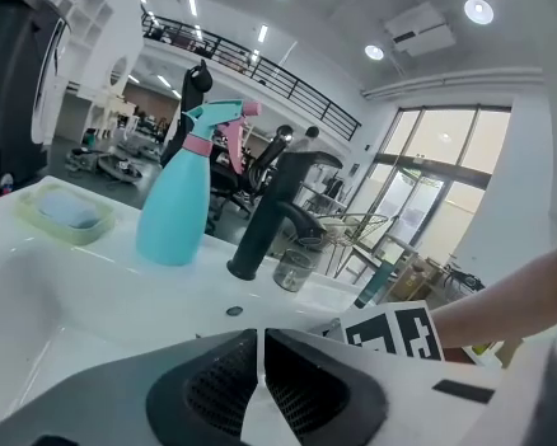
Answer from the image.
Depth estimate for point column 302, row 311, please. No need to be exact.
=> It's 27cm away.
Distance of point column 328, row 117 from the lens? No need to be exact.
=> Depth: 576cm.
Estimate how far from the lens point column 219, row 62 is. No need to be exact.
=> Roughly 435cm from the viewpoint.
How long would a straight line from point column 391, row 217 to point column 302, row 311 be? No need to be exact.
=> ~477cm
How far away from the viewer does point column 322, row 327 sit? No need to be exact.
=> Around 27cm.
